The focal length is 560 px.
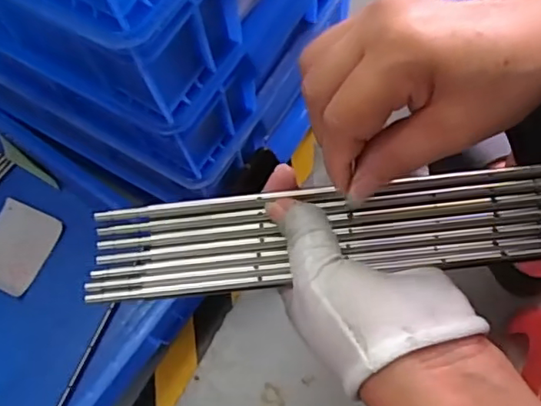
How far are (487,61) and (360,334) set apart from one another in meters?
0.124

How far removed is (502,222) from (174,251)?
179 mm

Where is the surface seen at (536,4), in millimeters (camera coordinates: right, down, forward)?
(115, -85, 238)

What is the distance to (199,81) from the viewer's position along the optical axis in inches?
16.64

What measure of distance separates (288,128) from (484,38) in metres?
0.413

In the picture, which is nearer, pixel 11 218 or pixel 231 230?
pixel 231 230

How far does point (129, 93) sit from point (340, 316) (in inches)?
10.00

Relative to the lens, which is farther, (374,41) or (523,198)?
(523,198)

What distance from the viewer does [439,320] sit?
0.795 ft

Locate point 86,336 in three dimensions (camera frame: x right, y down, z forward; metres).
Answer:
(-0.225, 0.163, 0.700)

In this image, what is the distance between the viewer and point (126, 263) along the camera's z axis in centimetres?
30.5

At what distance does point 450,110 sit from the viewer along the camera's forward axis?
0.233m

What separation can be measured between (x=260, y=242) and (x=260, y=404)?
15.52 inches

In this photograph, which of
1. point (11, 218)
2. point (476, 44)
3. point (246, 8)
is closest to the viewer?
point (476, 44)

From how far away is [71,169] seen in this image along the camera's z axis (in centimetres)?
63.9

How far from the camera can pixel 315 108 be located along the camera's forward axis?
0.864ft

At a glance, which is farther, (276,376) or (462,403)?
(276,376)

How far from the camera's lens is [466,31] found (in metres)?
0.228

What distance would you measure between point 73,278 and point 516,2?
2.020 ft

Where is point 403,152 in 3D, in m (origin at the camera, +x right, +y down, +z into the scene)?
(0.061, -0.023, 0.254)

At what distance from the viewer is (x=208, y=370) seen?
25.98 inches

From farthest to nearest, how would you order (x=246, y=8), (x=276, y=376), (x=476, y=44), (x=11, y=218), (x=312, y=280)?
(x=11, y=218) → (x=276, y=376) → (x=246, y=8) → (x=312, y=280) → (x=476, y=44)

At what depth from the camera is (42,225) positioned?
0.724 meters
